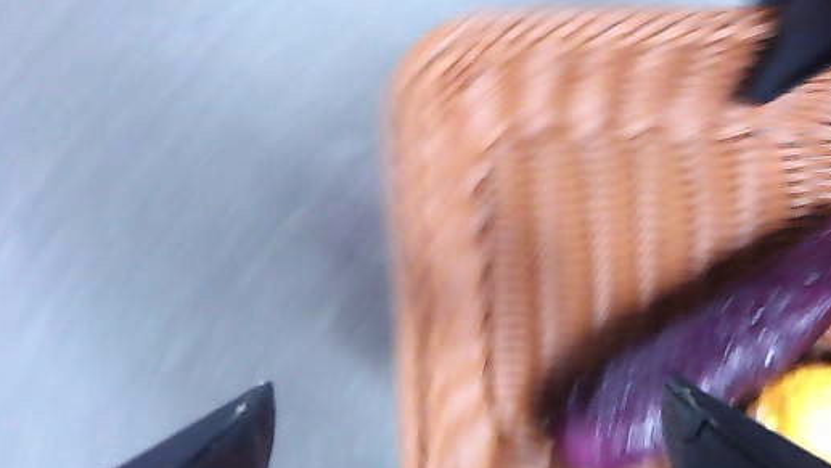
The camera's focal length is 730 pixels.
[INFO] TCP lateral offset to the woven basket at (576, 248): 5 centimeters to the right
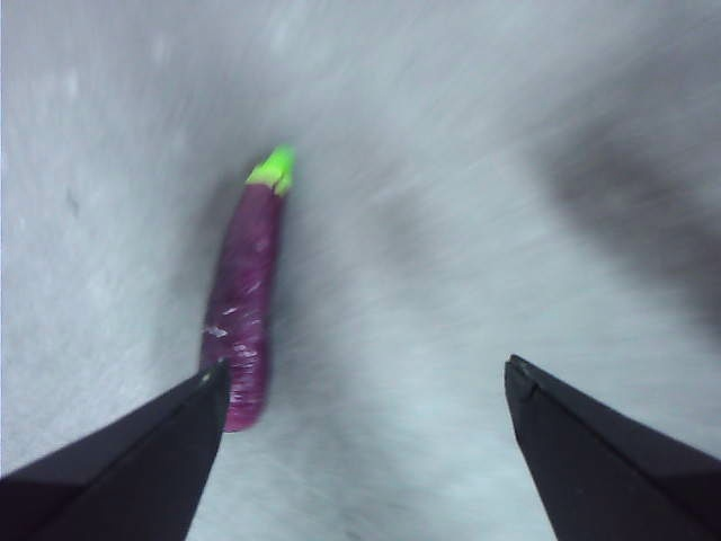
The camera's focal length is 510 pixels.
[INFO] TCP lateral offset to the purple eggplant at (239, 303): 7 centimeters to the left
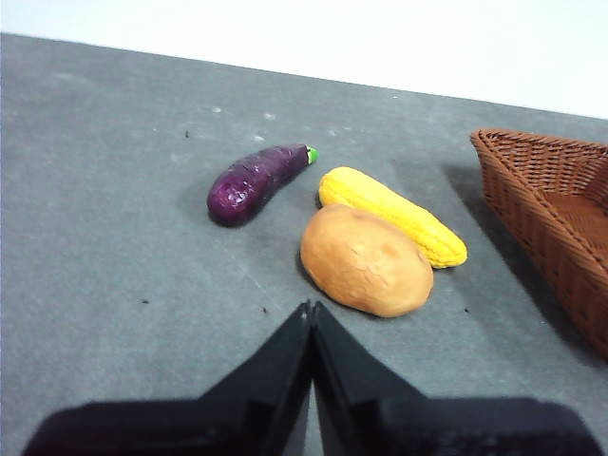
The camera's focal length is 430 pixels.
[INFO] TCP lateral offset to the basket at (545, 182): 26 centimeters to the right
